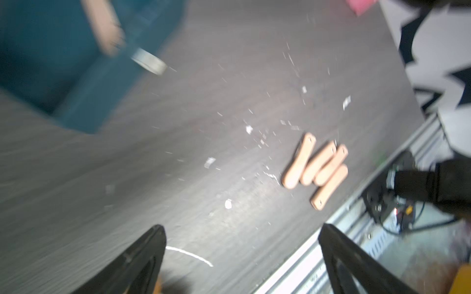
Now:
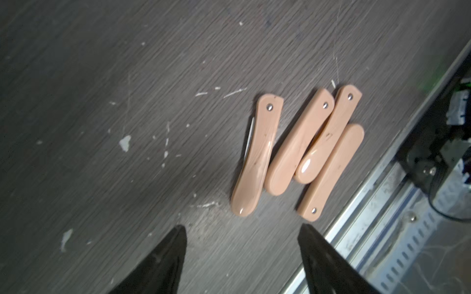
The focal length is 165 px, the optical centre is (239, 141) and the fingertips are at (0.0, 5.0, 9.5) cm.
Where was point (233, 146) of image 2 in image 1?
[289, 152]
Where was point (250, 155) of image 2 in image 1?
[298, 157]
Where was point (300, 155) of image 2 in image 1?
[318, 168]
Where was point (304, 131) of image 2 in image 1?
[322, 157]
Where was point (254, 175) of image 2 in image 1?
[298, 168]
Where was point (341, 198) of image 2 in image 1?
[333, 205]
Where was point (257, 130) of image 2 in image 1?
[303, 147]
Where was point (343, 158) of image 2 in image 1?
[337, 179]
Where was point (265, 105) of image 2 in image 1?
[308, 137]
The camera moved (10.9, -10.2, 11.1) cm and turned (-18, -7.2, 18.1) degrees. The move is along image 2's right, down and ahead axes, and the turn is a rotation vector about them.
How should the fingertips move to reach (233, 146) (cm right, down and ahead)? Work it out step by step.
Same point in image 1: (289, 152)
Lens distortion: small
Corrected for the turn = (289, 152) rotated by (18, 7.2, -18.1) degrees = (308, 78)
Parallax in x = 308 - 233 = 75 px
Pixels from centre = 308 - 239 = 69 px
Depth = (focal length * move right - pixels from centre * move ahead) / parallax = (165 * 10.9 - 69 * 11.1) / 75 = (1798.5 - 765.9) / 75 = 1032.6 / 75 = 13.8 cm
Right of the camera = (x - centre x) * depth / focal length = (233 - 239) * 13.8 / 165 = -0.5 cm
Down from the camera = (y - centre y) * depth / focal length = (146 - 141) * 13.8 / 165 = 0.4 cm
Offset = (right, down, depth) - fingertips = (-0.5, 0.4, 13.8) - (0.0, 5.0, 9.5) = (-0.5, -4.6, 4.3) cm
Between the fingers? no
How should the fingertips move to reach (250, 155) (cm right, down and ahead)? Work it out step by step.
Same point in image 1: (298, 157)
Lens distortion: small
Corrected for the turn = (298, 157) rotated by (18, 7.2, -18.1) degrees = (319, 80)
Parallax in y = 80 - 155 = -75 px
Pixels from centre = 80 - 141 = -61 px
Depth = (focal length * move down - pixels from centre * move ahead) / parallax = (165 * (-10.2) - (-61) * 11.1) / (-75) = (-1683 - (-677.1)) / (-75) = -1005.9 / (-75) = 13.4 cm
Right of the camera = (x - centre x) * depth / focal length = (250 - 239) * 13.4 / 165 = 0.9 cm
Down from the camera = (y - centre y) * depth / focal length = (155 - 141) * 13.4 / 165 = 1.1 cm
Offset = (right, down, depth) - fingertips = (0.9, 1.1, 13.4) - (0.0, 5.0, 9.5) = (0.9, -3.9, 3.9) cm
Between the fingers? no
